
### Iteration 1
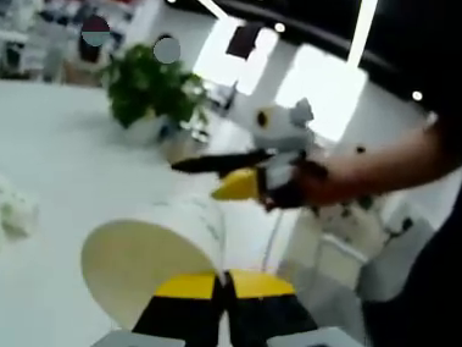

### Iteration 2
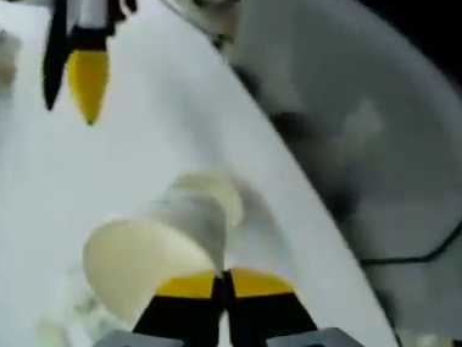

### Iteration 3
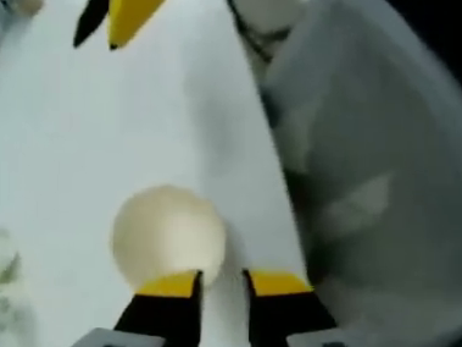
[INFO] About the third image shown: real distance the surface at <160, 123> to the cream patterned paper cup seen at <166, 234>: 16.0 cm.
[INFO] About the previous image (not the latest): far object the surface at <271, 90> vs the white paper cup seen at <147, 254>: The surface at <271, 90>.
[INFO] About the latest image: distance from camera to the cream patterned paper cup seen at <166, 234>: 15.6 cm.
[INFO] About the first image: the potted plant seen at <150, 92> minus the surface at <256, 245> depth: 9.5 cm.
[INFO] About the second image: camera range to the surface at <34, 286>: 37.4 cm.
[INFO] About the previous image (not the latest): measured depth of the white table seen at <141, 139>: 34.2 cm.
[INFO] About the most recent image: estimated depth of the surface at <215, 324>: 21.8 cm.
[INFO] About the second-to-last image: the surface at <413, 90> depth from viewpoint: 15.4 cm.
